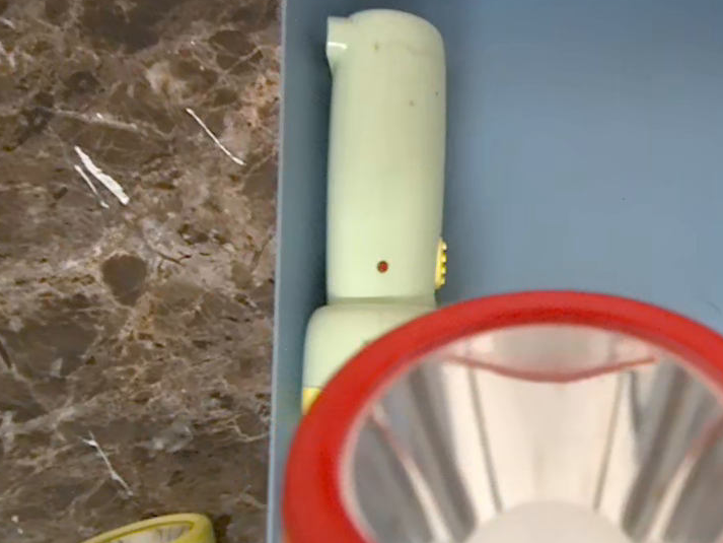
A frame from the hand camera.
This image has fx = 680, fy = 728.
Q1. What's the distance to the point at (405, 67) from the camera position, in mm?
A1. Somewhere near 216 millimeters.

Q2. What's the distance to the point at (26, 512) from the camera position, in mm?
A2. Somewhere near 281 millimeters.

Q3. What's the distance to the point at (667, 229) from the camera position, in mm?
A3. Somewhere near 222 millimeters.

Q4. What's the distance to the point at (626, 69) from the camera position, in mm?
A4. Somewhere near 228 millimeters.

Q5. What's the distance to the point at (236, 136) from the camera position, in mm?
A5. Somewhere near 267 millimeters.

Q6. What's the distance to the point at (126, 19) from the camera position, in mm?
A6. Somewhere near 279 millimeters.

